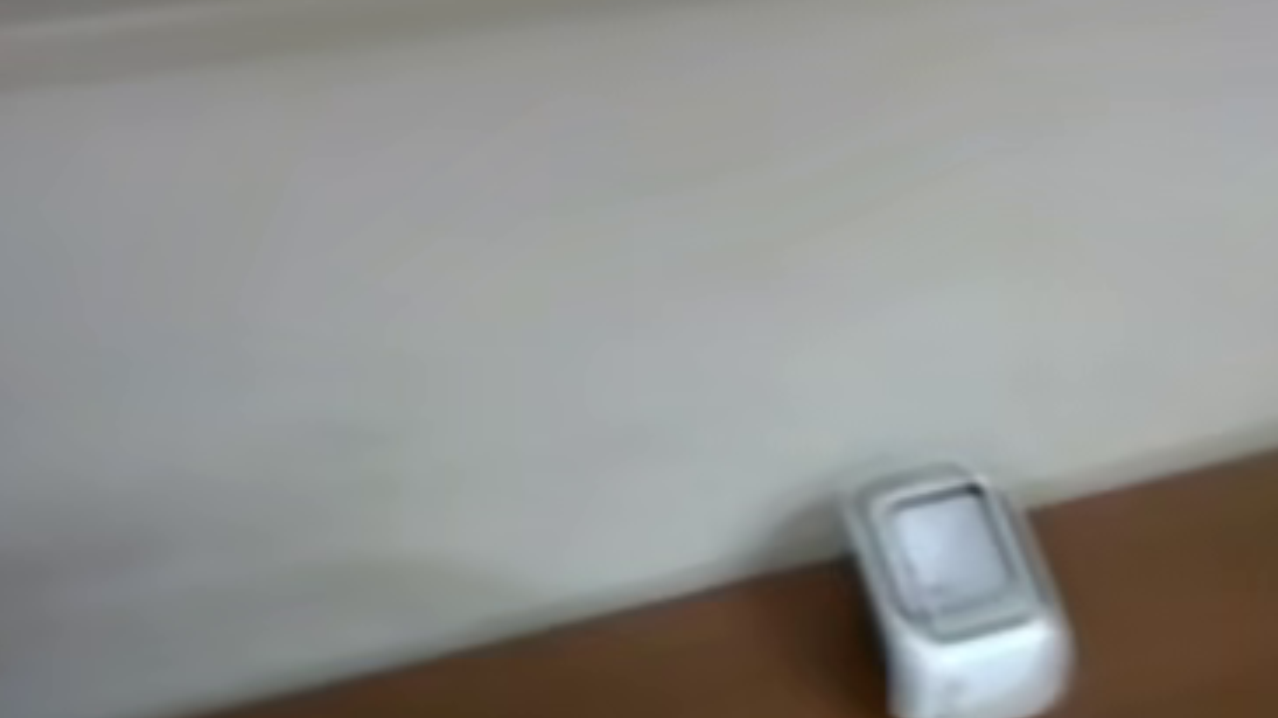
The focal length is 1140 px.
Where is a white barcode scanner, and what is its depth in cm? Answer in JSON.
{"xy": [971, 625], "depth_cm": 60.5}
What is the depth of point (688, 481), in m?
0.633
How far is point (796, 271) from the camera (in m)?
0.548
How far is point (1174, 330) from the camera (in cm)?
67.1
